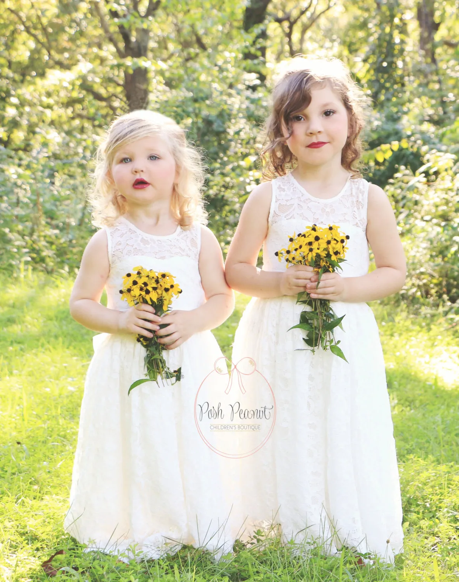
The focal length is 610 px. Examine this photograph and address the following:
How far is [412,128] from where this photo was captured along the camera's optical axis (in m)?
8.65

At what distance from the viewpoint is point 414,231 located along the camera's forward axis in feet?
21.2

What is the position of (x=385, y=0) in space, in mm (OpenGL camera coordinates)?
(2697, 5046, -10562)

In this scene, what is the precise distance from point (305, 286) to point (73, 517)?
4.46 ft

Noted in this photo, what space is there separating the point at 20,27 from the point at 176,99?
7045 mm

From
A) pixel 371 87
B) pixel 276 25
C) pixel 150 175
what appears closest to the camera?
pixel 150 175

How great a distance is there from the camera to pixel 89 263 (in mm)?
2488

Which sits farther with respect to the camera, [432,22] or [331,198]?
[432,22]

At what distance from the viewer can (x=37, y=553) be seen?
2486 mm

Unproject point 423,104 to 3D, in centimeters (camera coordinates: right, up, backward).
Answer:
(318, 307, -1002)

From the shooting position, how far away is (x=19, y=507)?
2795 mm

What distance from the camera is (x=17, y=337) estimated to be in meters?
5.16

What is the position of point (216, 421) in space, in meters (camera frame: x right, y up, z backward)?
(-0.05, -0.54, -2.50)

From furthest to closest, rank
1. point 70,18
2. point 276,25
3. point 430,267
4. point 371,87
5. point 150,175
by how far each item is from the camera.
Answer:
1. point 276,25
2. point 70,18
3. point 371,87
4. point 430,267
5. point 150,175

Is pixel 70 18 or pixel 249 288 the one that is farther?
pixel 70 18

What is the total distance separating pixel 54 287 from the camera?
21.0 ft

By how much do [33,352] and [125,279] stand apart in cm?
284

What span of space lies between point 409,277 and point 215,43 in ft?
29.4

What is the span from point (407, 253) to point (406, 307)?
0.55 metres

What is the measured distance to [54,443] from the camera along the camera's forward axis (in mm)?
3391

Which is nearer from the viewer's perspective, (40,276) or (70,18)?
(40,276)

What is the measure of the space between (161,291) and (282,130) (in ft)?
2.81

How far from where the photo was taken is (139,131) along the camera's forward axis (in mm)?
2445
